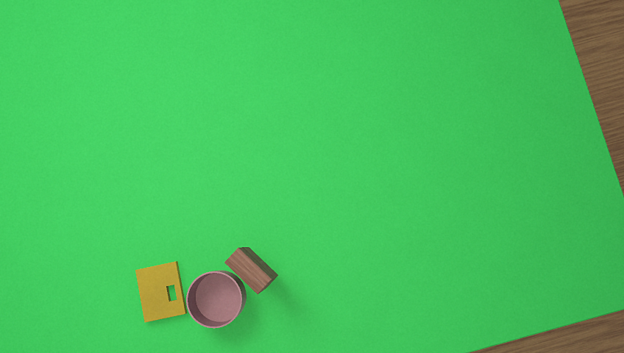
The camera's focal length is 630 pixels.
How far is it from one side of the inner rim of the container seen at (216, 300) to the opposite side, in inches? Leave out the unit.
3.1
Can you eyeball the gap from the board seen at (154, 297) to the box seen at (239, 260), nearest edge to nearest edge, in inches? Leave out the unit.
3.6
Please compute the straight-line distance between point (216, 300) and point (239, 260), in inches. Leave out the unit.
5.6
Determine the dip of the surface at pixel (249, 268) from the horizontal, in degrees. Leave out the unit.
0
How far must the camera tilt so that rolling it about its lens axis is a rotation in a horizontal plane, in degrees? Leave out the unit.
6
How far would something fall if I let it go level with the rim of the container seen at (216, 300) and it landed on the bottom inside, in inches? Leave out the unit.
2.1
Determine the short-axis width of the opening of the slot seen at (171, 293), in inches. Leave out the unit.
0.5
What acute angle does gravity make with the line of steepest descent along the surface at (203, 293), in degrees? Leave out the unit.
90
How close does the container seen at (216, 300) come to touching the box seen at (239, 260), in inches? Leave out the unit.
0.6
